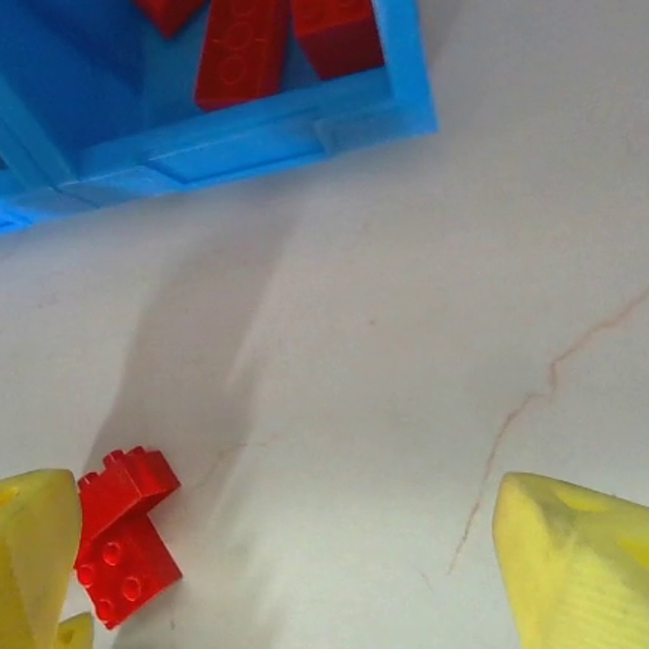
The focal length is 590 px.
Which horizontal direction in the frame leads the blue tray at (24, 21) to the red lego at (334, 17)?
Right.

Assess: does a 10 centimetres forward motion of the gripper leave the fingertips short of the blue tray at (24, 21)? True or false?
True.

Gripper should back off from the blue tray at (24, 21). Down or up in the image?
Down.

